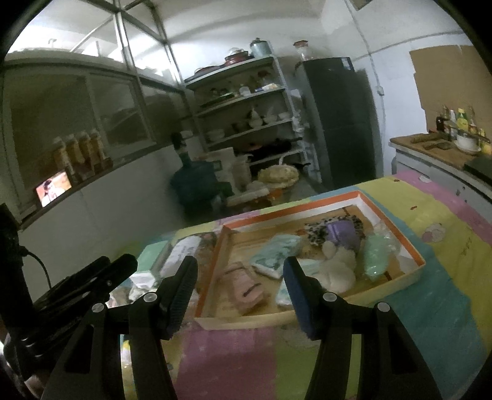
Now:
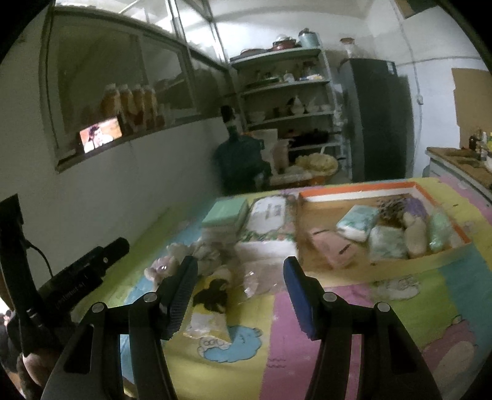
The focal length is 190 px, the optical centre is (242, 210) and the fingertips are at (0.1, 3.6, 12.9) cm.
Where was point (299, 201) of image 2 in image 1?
[223, 235]
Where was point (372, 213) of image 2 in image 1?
[290, 244]
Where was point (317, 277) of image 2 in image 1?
[213, 323]
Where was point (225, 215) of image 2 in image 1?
[148, 260]
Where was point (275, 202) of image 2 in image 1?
[190, 244]
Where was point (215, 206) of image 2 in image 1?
[144, 250]
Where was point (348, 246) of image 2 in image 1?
[253, 286]
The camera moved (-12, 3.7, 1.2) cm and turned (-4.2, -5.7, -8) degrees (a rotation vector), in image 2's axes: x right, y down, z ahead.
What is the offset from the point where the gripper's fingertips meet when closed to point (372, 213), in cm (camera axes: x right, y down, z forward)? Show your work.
Same point in image 1: (290, 244)
Lens distortion: too large to triangulate
Depth ≈ 25.5 cm
Right of the camera ≈ 21.2 cm
Down from the camera ≈ 0.5 cm
Offset = (right, down, depth) − fingertips = (21.2, 0.5, 25.5) − (0.1, 3.6, 12.9) = (21.1, -3.1, 12.6) cm
Would the fingertips close on that exact spot? no
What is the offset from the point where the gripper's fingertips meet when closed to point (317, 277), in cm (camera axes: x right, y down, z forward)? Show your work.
Same point in image 1: (213, 323)
Lens distortion: too large to triangulate
Depth ≈ 20.0 cm
Right of the camera ≈ 8.8 cm
Down from the camera ≈ 7.8 cm
Offset = (right, down, depth) − fingertips = (8.8, 7.8, 20.0) − (0.1, 3.6, 12.9) = (8.7, 4.2, 7.1) cm
Would the fingertips close on that exact spot? no
